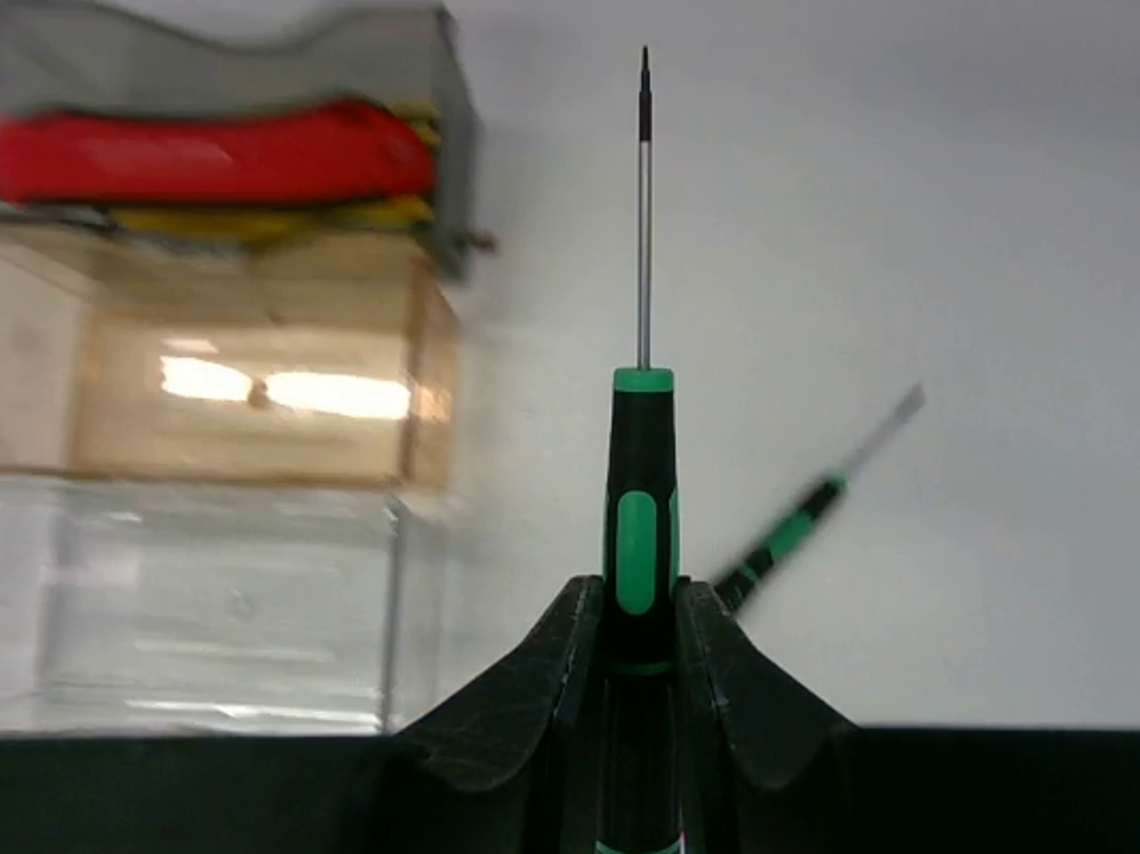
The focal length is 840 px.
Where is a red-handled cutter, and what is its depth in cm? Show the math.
Pixel: (199, 154)
Edge pixels: (204, 122), (208, 202)
Size in pixels = √((208 - 204)² + (202 - 122)²) = 80 px
Physical size ≈ 2.9 cm
Distance from the camera = focal length · physical size / size in pixels = 840 · 2.9 / 80 = 30.4 cm
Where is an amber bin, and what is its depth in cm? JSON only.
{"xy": [241, 314], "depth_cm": 33.4}
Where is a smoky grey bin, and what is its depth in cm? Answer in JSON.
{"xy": [422, 69], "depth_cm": 29.5}
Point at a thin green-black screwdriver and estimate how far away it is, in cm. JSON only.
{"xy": [642, 484], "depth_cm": 12.9}
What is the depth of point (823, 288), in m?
0.338
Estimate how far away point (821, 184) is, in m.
0.344
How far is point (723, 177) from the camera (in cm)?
34.4
